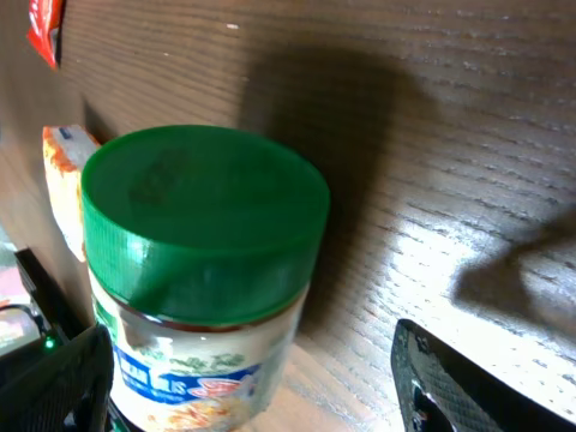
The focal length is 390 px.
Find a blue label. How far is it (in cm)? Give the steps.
Pixel: (171, 389)
Edge pixels: (122, 373), (254, 389)
Span in the image = √((254 - 122)² + (389 - 373)²) = 133 px
True span ≈ 3.8 cm
Distance from the camera = focal length · true span / span in the image = 390 · 3.8 / 133 = 11.1 cm
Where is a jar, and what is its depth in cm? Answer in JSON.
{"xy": [223, 275], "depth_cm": 8.6}
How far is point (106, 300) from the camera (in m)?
0.100
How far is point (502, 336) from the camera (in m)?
0.094
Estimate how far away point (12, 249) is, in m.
0.945
